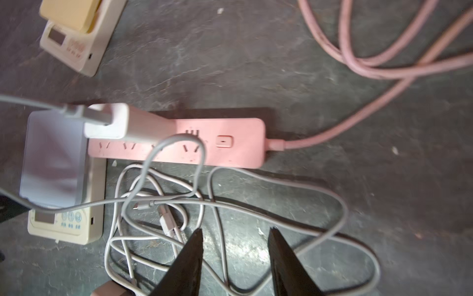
1. Suppose the image is rotated so its right edge becomes the top edge. Would the white charger block at (137, 125) be above or below the pink power strip?
below
2. Which way in the image would the pink power strip need to slide to cover the white charger block at (137, 125), left or right?
left
